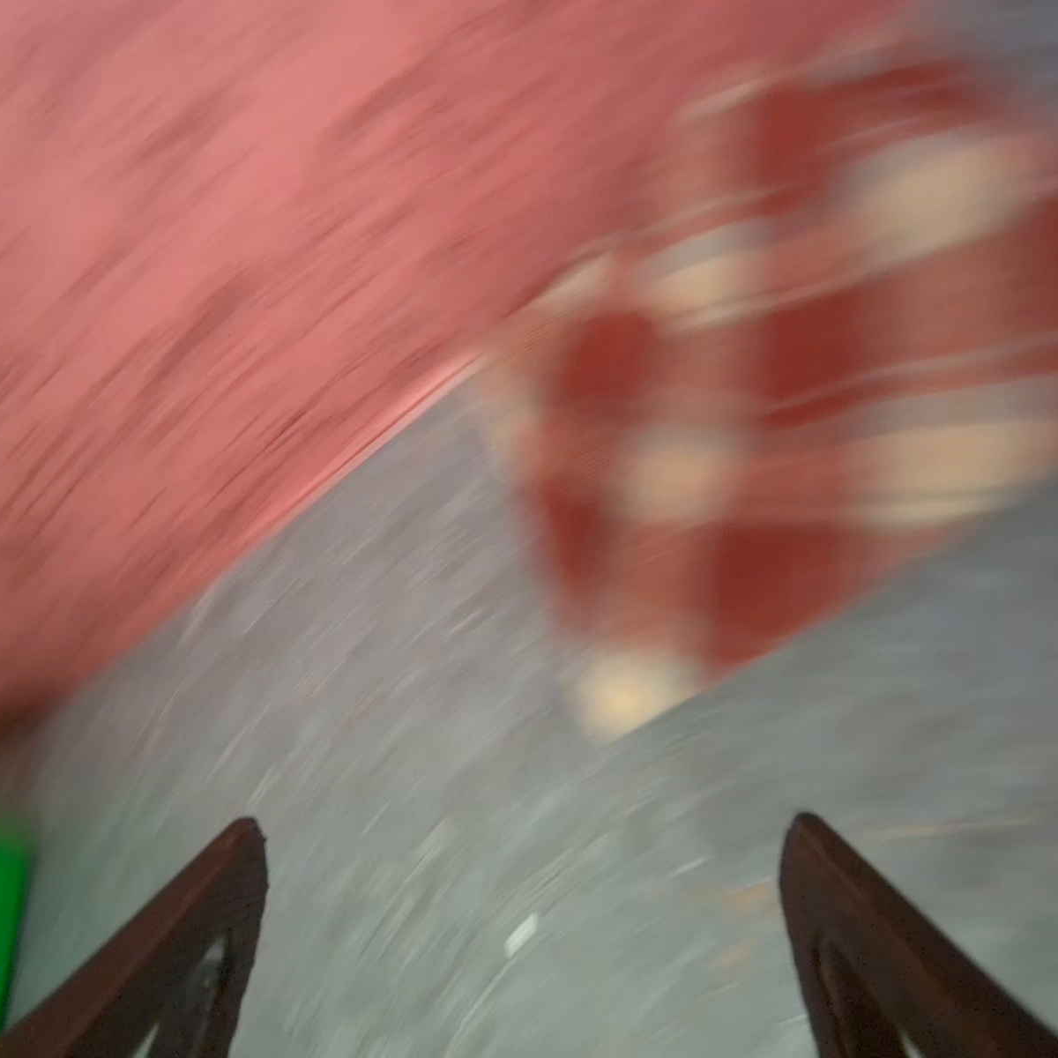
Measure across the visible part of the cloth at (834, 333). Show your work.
Physical size ≈ 20.1 cm
Edges: (692, 104), (960, 534)
Size in pixels = sqrt((960 - 692)^2 + (534 - 104)^2) = 507 px
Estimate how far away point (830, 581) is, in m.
0.195
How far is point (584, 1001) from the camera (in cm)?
22.7
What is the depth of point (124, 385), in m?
0.349
